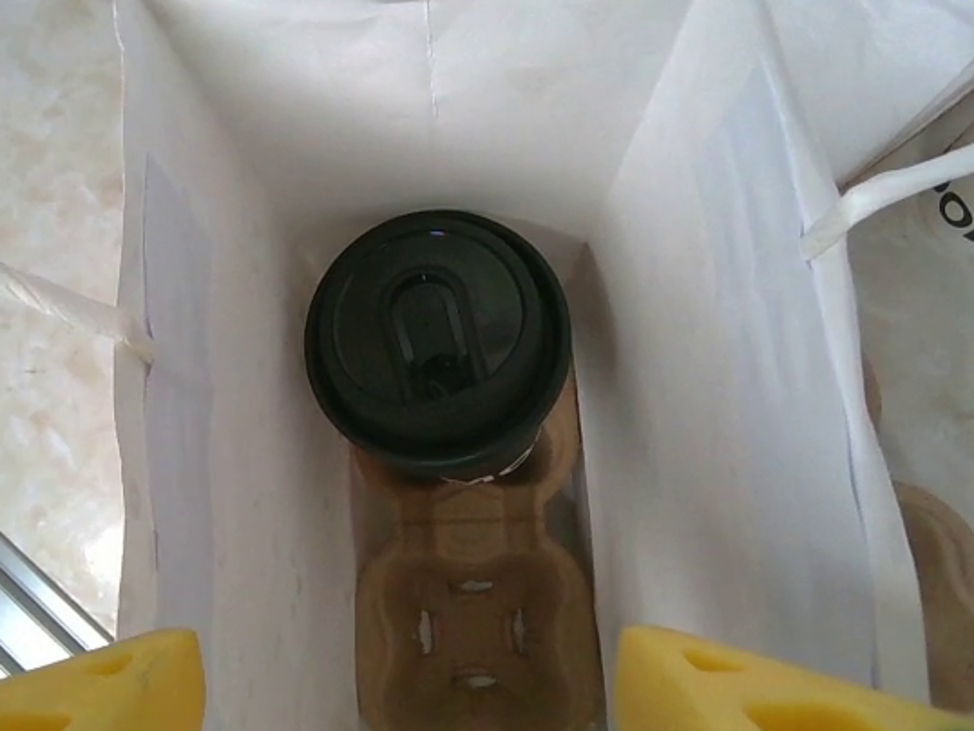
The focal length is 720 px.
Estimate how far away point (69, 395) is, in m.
0.400
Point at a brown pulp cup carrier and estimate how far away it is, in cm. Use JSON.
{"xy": [478, 664], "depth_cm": 34.7}
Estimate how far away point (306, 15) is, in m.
0.152
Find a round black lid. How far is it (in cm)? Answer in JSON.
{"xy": [437, 321], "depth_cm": 22.3}
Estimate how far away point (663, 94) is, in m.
0.162
